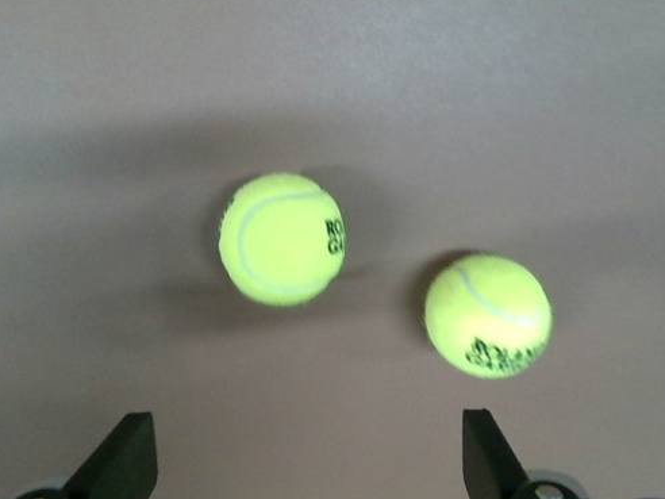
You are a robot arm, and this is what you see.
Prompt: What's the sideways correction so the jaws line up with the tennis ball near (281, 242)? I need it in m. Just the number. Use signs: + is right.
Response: -0.018

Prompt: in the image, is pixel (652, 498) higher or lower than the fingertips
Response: lower

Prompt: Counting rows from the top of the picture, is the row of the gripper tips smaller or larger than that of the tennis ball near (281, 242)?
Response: larger

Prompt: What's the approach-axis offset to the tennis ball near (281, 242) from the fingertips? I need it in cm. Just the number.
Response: 9.0

